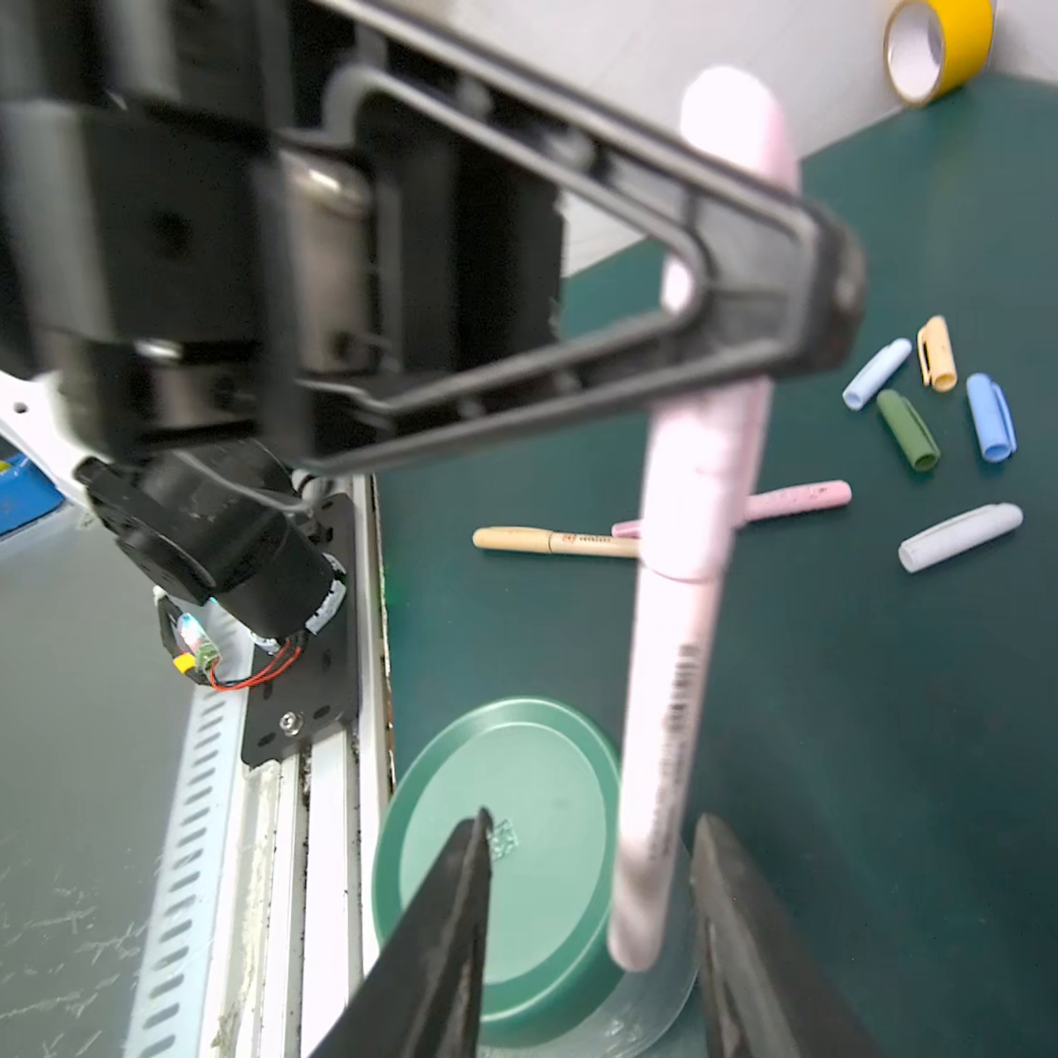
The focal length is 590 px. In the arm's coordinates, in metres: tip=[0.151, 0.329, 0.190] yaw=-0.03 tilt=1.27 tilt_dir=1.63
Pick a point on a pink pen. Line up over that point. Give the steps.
Pink pen: pixel (666, 697)
Spot straight below the gripper: (612, 884)
Gap right in the image ≈ 0.018 m
Gap up in the image ≈ 0.015 m
Image right, in the arm's axes = (cos(yaw), sin(yaw)) = (cos(-0.03), sin(-0.03)) = (1.000, -0.030)
Image up, in the arm's axes = (-sin(yaw), cos(yaw)) = (0.030, 1.000)
Move = gap right · image right + gap up · image up = 0.018 · (1.000, -0.030) + 0.015 · (0.030, 1.000) = (0.018, 0.014) m
Target = tip + move = (0.151, 0.329) + (0.018, 0.014) = (0.169, 0.343) m
Distance to move = √(0.018² + 0.014²) = 0.023 m
Lined up before moving (within 0.02 m)? 0.023 ≥ 0.02, so no
